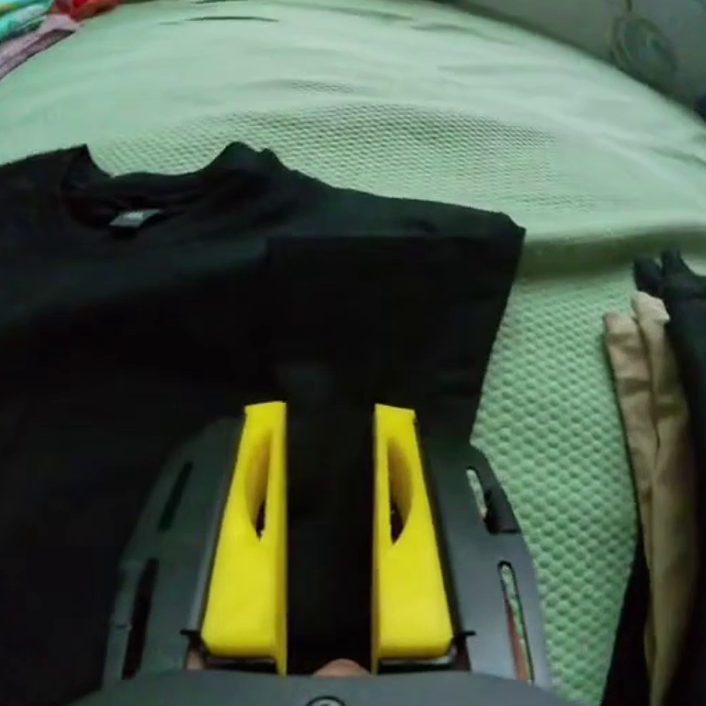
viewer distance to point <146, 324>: 7 inches.
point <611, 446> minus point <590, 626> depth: 2 inches.
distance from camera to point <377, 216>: 9 inches.
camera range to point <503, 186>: 12 inches.
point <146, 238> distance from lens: 9 inches.
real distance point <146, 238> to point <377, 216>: 6 inches.
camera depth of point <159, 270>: 8 inches.
